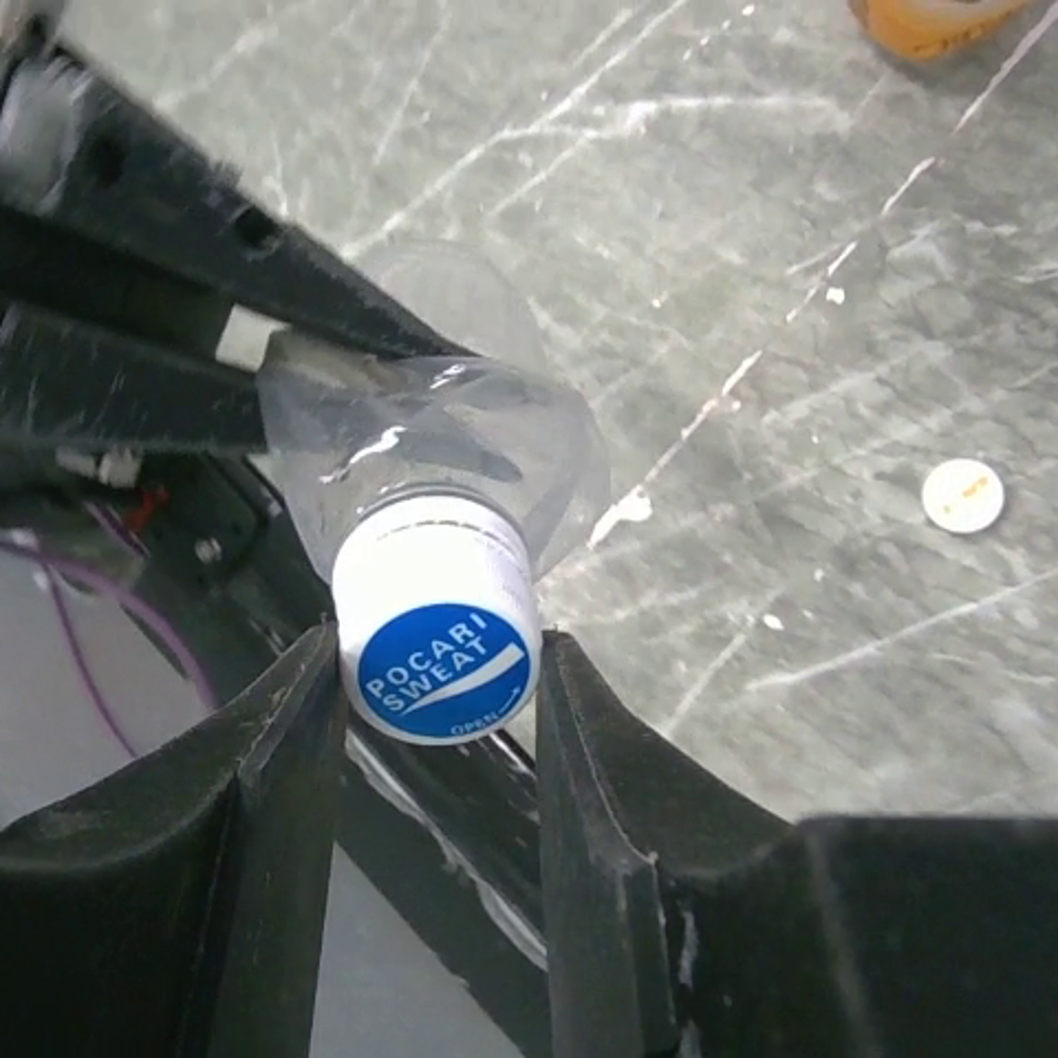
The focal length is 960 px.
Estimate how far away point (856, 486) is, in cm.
40.4
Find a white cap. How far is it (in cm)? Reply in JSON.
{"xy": [430, 571], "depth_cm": 13.3}
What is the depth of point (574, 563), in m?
0.460
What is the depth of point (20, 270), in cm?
15.0
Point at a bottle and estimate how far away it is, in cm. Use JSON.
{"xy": [444, 472], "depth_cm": 15.4}
